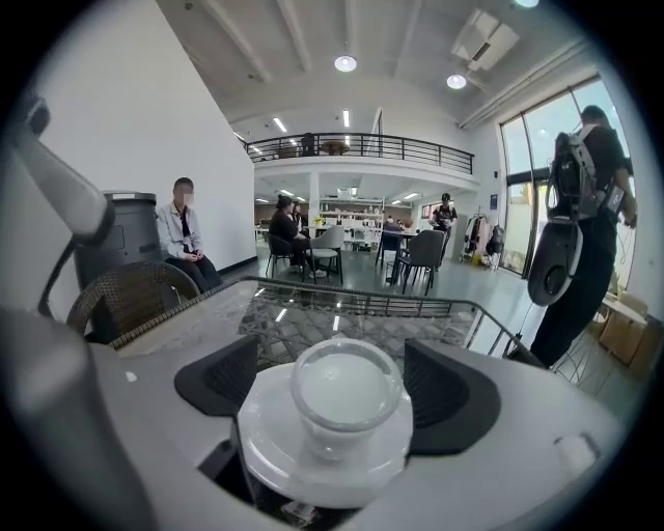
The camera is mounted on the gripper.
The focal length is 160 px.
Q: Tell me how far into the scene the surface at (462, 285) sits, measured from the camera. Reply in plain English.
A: The distance between the lens and the surface at (462, 285) is 2.06 meters.
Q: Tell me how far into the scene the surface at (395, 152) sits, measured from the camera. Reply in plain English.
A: The distance between the lens and the surface at (395, 152) is 3.81 meters.
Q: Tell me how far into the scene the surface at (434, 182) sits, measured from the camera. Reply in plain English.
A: The distance between the lens and the surface at (434, 182) is 3.68 meters.
